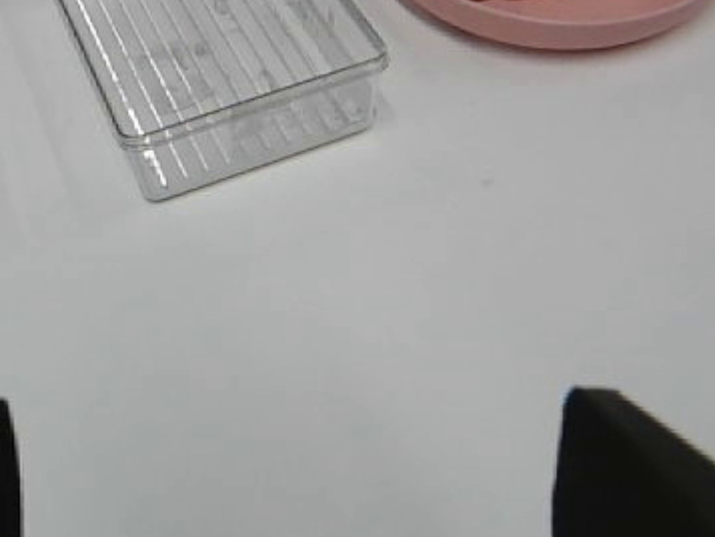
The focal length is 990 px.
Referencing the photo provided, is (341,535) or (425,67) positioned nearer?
(341,535)

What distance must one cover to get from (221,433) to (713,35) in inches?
13.50

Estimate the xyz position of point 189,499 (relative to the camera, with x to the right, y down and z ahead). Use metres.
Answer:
(-0.064, 0.087, 0.378)

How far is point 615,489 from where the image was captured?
0.11m

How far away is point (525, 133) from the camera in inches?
19.53

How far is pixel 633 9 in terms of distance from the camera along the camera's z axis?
0.55 meters

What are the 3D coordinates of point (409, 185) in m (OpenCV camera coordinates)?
(0.025, -0.040, 0.475)

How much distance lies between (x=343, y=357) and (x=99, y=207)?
14.2 centimetres

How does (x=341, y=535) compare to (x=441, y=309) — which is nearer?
(x=341, y=535)

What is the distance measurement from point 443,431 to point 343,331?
2.38 inches

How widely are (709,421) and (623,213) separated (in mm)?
106

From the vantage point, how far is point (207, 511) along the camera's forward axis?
37.6 centimetres

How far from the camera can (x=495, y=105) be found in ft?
1.67

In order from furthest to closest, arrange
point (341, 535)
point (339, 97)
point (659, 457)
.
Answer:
point (339, 97)
point (341, 535)
point (659, 457)

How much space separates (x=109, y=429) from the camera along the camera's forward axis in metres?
0.40

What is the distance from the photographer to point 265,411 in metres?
0.40

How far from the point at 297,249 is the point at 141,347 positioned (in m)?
0.08

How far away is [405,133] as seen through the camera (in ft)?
1.62

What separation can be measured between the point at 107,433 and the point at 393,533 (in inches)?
4.67

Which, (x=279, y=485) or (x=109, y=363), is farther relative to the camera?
(x=109, y=363)

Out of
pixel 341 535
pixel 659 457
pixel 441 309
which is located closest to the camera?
pixel 659 457

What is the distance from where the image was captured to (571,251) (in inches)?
17.81

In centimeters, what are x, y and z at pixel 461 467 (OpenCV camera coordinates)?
(3.9, 7.6, 38.9)
